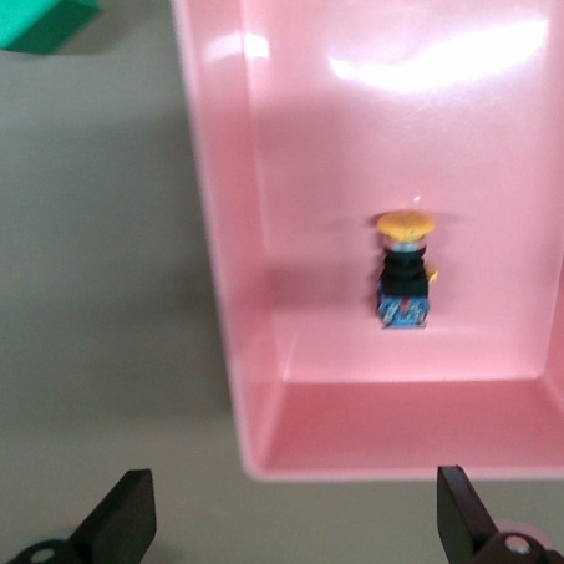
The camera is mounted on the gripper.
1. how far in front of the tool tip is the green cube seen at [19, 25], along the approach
0.126m
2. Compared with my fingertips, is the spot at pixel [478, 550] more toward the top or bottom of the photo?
bottom
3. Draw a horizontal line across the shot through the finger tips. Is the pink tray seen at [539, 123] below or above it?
above
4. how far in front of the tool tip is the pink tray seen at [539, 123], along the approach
0.172m
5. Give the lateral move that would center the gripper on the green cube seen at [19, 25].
left: 0.159m
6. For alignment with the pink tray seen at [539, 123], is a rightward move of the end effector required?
yes
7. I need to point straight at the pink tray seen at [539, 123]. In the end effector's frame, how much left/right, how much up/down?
right: 0.153m; up: 0.158m
